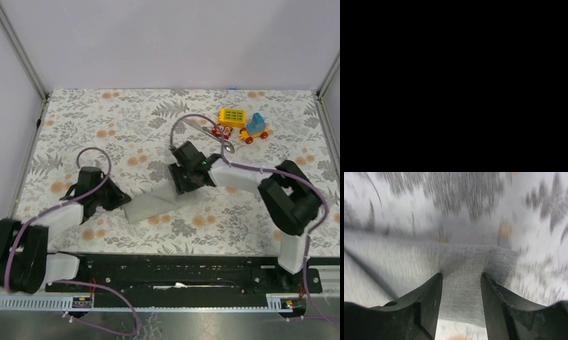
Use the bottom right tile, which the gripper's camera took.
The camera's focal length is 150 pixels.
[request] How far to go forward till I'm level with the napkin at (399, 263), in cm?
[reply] 1.2 cm.
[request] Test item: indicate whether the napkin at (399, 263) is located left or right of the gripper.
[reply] Left.
